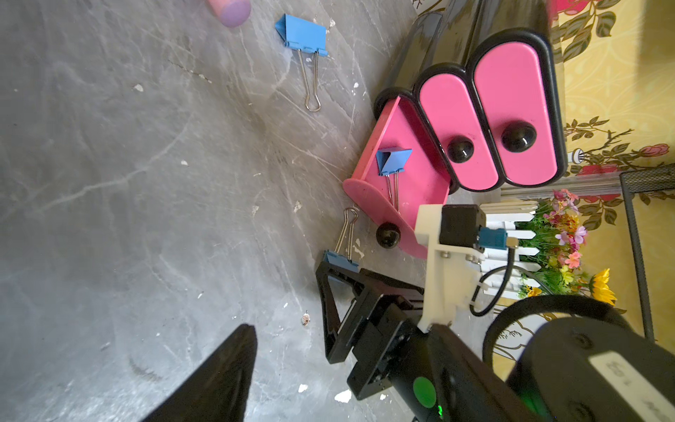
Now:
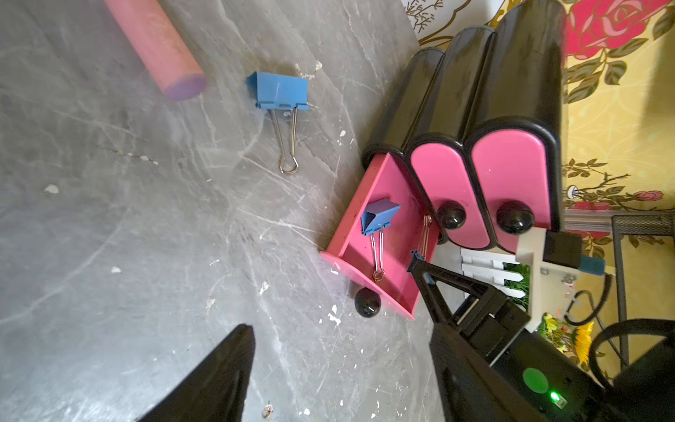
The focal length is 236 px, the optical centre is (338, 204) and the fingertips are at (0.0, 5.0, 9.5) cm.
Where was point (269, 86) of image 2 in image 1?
[295, 27]
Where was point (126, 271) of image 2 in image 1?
[191, 165]
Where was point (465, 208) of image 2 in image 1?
[473, 141]
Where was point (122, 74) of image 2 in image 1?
[184, 7]
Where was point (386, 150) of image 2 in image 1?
[397, 93]
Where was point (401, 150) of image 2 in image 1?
[410, 90]
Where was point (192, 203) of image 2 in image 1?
[238, 121]
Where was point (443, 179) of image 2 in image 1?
[450, 112]
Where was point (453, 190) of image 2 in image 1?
[459, 123]
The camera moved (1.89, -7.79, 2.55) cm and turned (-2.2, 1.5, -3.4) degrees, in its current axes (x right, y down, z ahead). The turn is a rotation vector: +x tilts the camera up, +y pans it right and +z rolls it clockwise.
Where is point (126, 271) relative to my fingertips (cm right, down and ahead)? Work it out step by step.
Same point in image 1: (191, 165)
Lens distortion: small
Corrected for the turn = (191, 165) rotated by (2.2, -1.5, 3.4) degrees = (184, 146)
Disparity in y = 146 - 271 = -125 px
Pixels from centre = 146 - 204 = -58 px
Depth = (focal length * move down - pixels from centre * move ahead) / disparity = (236 * (-7.79) - (-58) * 2.55) / (-125) = (-1838.44 - (-147.9)) / (-125) = -1690.54 / (-125) = 13.5 cm
Right of the camera: about -12.2 cm
Down from the camera: about 3.6 cm
From the fingertips = (right, down, depth) - fingertips = (-12.2, 3.6, 13.5) - (0.0, 5.0, 9.5) = (-12.2, -1.4, 4.0) cm
Between the fingers? no
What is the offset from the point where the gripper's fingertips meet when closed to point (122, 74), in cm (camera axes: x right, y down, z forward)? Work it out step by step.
Same point in image 1: (184, 7)
Lens distortion: small
Corrected for the turn = (184, 7) rotated by (2.2, -1.5, 3.4) degrees = (182, -22)
Disparity in y = -22 - 74 = -96 px
Pixels from centre = -22 - 204 = -226 px
Depth = (focal length * move down - pixels from centre * move ahead) / disparity = (236 * (-7.79) - (-226) * 2.55) / (-96) = (-1838.44 - (-576.3)) / (-96) = -1262.14 / (-96) = 13.1 cm
Right of the camera: about -12.1 cm
Down from the camera: about -6.8 cm
From the fingertips = (right, down, depth) - fingertips = (-12.1, -6.8, 13.1) - (0.0, 5.0, 9.5) = (-12.1, -11.8, 3.6) cm
Between the fingers? no
